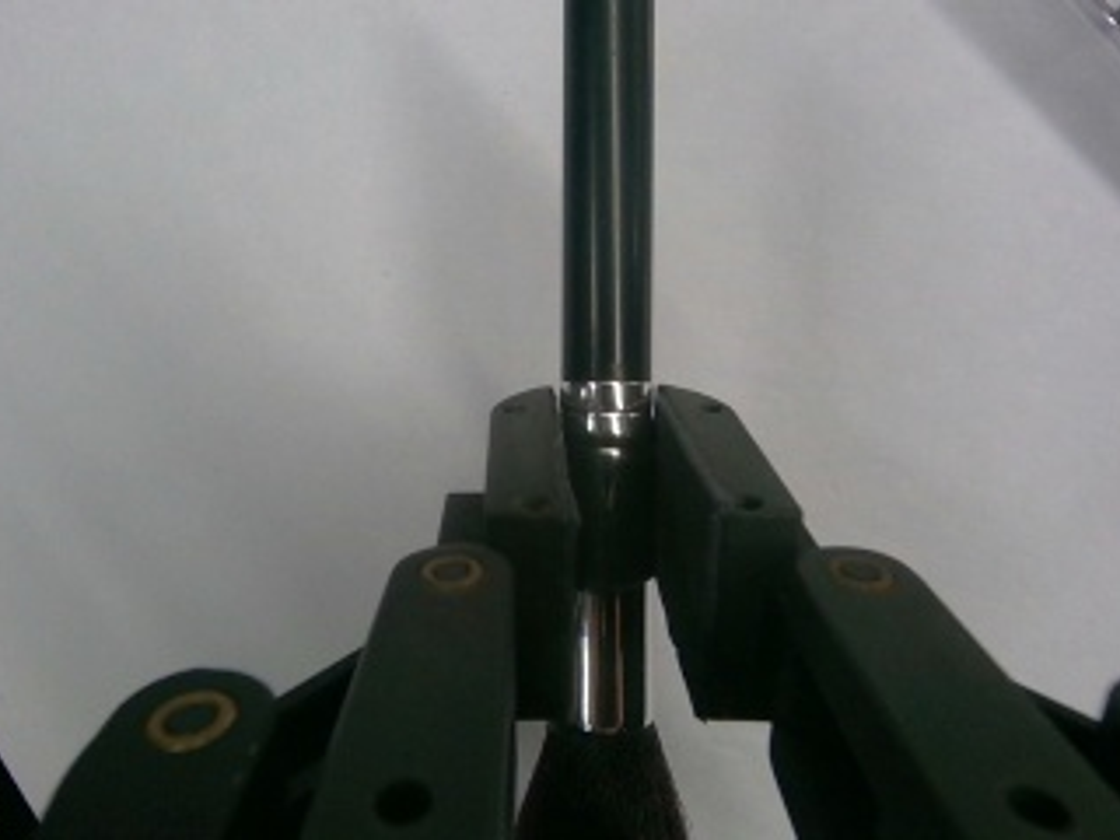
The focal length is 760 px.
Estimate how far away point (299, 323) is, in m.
0.164
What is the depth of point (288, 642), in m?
0.157
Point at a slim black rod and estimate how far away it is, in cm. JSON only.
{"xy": [621, 145], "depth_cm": 9.0}
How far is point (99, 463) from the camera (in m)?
0.163
